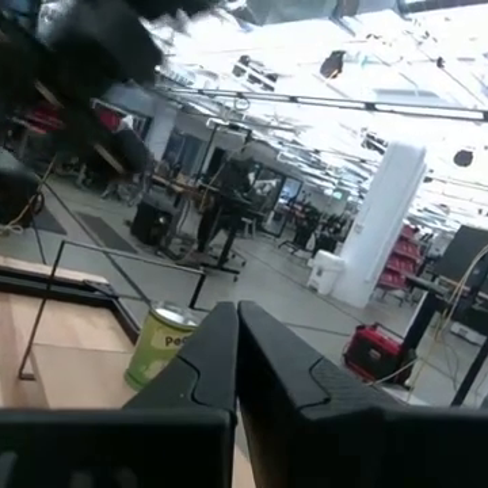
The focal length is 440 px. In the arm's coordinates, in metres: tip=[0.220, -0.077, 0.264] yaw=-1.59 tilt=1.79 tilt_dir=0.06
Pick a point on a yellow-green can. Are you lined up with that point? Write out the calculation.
Yellow-green can: at (170, 324)
Where the gripper would land, going straight down: below the image
Offset right in the image ≈ 0.005 m
Offset up in the image ≈ 0.381 m
Image right, in the arm's axes = (cos(yaw), sin(yaw)) = (cos(-1.59), sin(-1.59)) = (-0.019, -1.000)
Image up, in the arm's axes = (-sin(yaw), cos(yaw)) = (1.000, -0.019)
Move = offset right × image right + offset up × image up = 0.005 × (-0.019, -1.000) + 0.381 × (1.000, -0.019) = (0.381, -0.012) m
New position = tip + move = (0.220, -0.077) + (0.381, -0.012) = (0.601, -0.089) m
Distance to move = √(0.381² + (-0.012)²) = 0.381 m
Lined up (within 0.02 m)? 0.381 ≥ 0.02, so no
